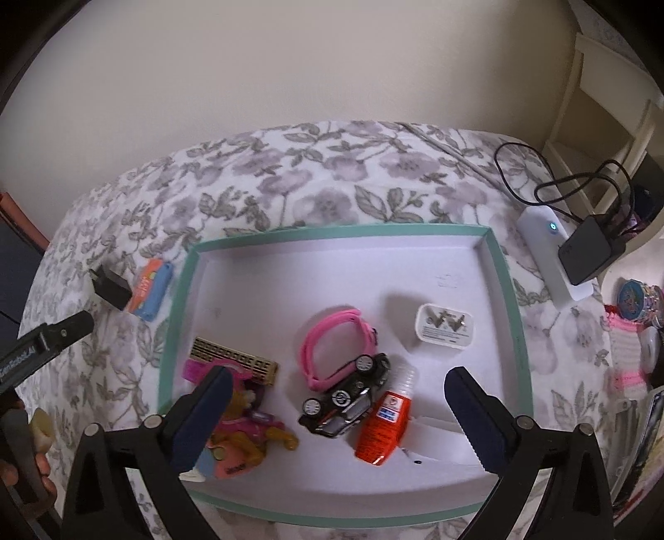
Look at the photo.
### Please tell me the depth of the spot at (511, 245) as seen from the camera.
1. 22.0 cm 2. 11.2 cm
1.

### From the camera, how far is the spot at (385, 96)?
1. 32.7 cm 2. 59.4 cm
1.

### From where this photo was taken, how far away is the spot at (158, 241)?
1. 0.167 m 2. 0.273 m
2.

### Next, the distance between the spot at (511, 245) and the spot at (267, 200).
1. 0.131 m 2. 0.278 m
2.

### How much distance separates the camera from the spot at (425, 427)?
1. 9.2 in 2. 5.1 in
2.

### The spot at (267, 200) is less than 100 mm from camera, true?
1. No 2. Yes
1.

